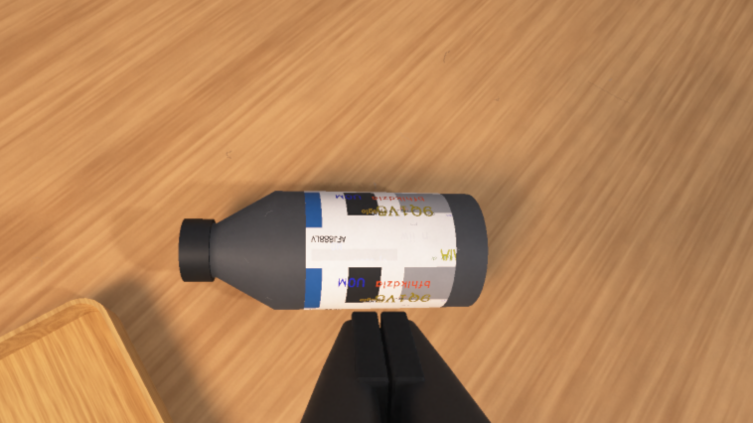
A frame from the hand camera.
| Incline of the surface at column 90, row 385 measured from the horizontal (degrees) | 0 |
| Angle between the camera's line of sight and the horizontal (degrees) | 63 |
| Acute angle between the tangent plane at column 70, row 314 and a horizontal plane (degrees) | 90 |
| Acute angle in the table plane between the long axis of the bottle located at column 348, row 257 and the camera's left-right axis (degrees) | 4 |
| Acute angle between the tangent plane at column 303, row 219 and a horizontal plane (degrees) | 8 |
